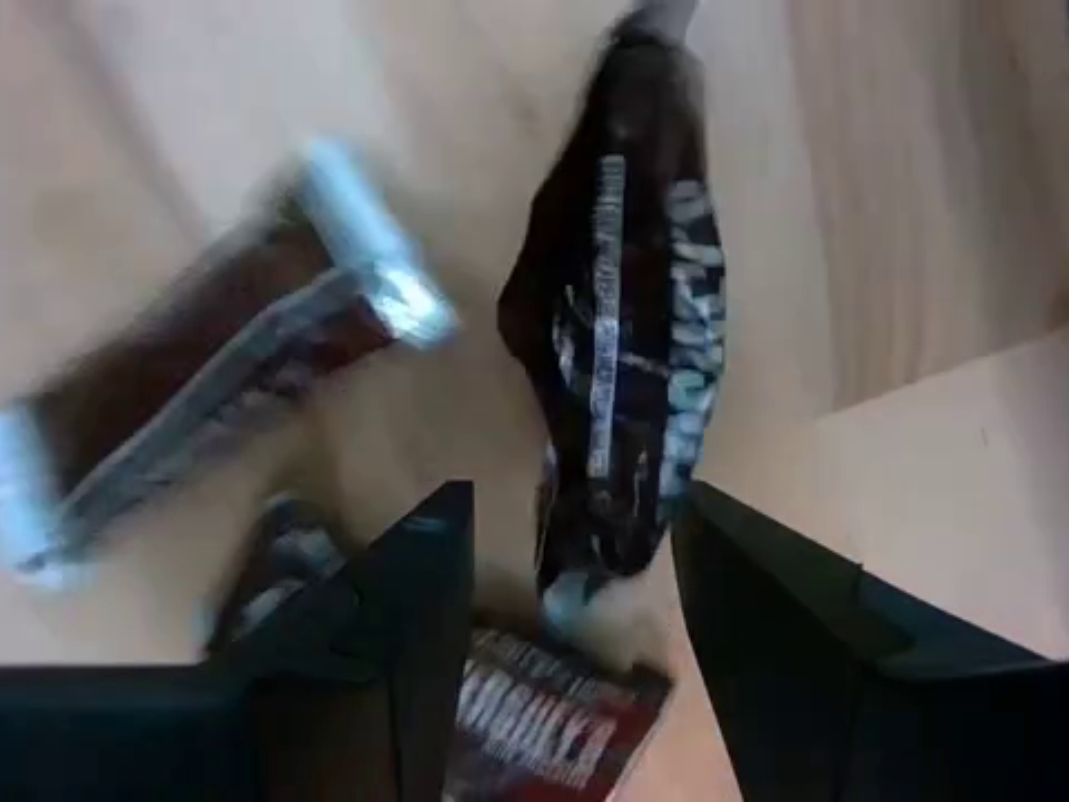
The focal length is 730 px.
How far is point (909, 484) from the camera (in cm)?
12.0
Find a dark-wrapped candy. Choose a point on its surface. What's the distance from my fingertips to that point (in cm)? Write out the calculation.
Where the fingertips would meet: pixel (592, 520), depth ≈ 10.9 cm
Dark-wrapped candy: pixel (626, 335), depth ≈ 9.7 cm
Forward = object depth − fingertip depth = 9.7 − 10.9 = -1.2 cm
Right of the fingertips ≈ 0.3 cm
Down from the fingertips ≈ -2.7 cm
Total distance = √(forward² + right² + down²) = √((-1.2)² + 0.3² + (-2.7)²) = 3.0 cm
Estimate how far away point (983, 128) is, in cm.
10.8
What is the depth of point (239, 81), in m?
0.106
